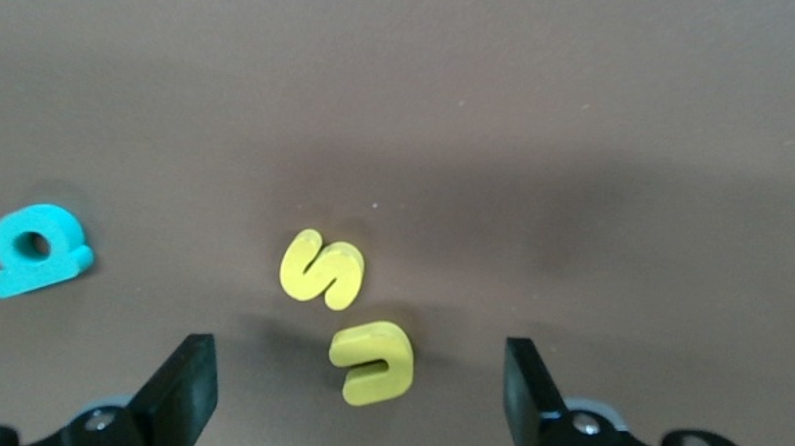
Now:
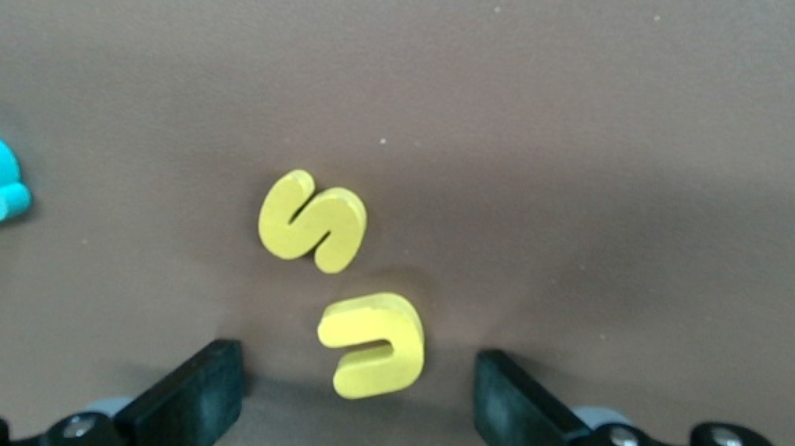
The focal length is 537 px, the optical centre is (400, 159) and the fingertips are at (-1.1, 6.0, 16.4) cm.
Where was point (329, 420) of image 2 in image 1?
[340, 422]
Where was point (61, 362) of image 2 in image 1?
[122, 384]
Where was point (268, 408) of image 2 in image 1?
[290, 414]
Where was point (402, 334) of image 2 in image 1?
[395, 355]
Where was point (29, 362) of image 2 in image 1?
[96, 385]
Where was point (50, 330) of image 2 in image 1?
[112, 360]
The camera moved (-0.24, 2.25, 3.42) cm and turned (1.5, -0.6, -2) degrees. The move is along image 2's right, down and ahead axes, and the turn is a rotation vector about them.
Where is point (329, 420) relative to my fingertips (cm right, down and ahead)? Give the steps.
Match in image 1: (340, 422)
Lens distortion: small
Corrected for the turn = (340, 422) rotated by (-1.5, 0.6, 2) degrees = (335, 437)
Disparity in y = 437 − 420 = 17 px
Pixels from centre = 437 − 159 = 278 px
Depth = (focal length × move down − pixels from centre × move ahead) ÷ disparity = (537 × 2.25 − 278 × 3.42) ÷ 17 = (1208.25 − 950.76) ÷ 17 = 257.49 ÷ 17 = 15.1 cm
Right of the camera = (x − centre x) × depth ÷ focal length = (329 − 400) × 15.1 ÷ 537 = -2.0 cm
Down from the camera = (y − centre y) × depth ÷ focal length = (420 − 159) × 15.1 ÷ 537 = 7.3 cm
From the fingertips = (right, down, depth) − fingertips = (-2.0, 7.3, 15.1) − (-1.1, 6.0, 16.4) = (-0.9, 1.3, -1.3) cm
Between the fingers? maybe
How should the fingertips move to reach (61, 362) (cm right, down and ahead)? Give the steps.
Match in image 1: (122, 384)
Lens distortion: small
Corrected for the turn = (122, 384) rotated by (-1.5, 0.6, 2) degrees = (118, 390)
Disparity in x = 118 − 61 = 57 px
Pixels from centre = 118 − 400 = -282 px
Depth = (focal length × move right − pixels from centre × move ahead) ÷ disparity = (537 × (-0.24) − (-282) × 3.42) ÷ 57 = (-128.88 − (-964.44)) ÷ 57 = 835.56 ÷ 57 = 14.7 cm
Right of the camera = (x − centre x) × depth ÷ focal length = (61 − 400) × 14.7 ÷ 537 = -9.3 cm
Down from the camera = (y − centre y) × depth ÷ focal length = (362 − 159) × 14.7 ÷ 537 = 5.6 cm
From the fingertips = (right, down, depth) − fingertips = (-9.3, 5.6, 14.7) − (-1.1, 6.0, 16.4) = (-8.2, -0.4, -1.7) cm
Between the fingers? no
